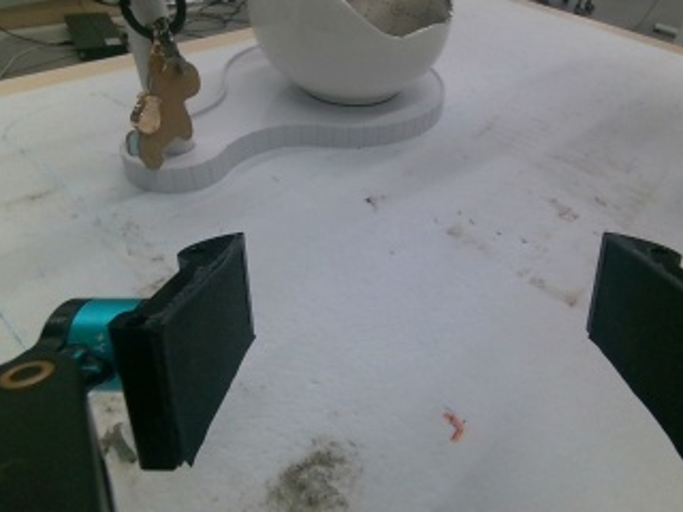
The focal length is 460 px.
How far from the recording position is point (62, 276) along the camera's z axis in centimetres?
21.6

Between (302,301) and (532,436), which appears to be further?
(302,301)

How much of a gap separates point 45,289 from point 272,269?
0.315 ft

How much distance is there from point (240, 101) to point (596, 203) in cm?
24.4

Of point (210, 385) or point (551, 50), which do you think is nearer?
point (210, 385)

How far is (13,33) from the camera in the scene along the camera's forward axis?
6.662 feet

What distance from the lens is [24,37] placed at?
201.6 centimetres

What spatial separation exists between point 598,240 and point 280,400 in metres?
0.196

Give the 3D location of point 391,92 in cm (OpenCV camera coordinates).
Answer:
(3.5, -11.3, 31.9)

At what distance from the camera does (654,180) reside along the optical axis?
0.303m

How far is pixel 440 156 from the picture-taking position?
1.014ft

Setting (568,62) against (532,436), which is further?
(568,62)

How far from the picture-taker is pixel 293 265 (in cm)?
22.7

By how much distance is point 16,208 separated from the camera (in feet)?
0.817

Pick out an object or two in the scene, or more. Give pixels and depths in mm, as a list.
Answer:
- brown bear-shaped charm (161,114): 241 mm

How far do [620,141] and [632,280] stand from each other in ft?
1.022

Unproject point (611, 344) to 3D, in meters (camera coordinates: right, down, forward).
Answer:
(0.058, 0.019, 0.095)

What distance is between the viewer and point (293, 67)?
300mm
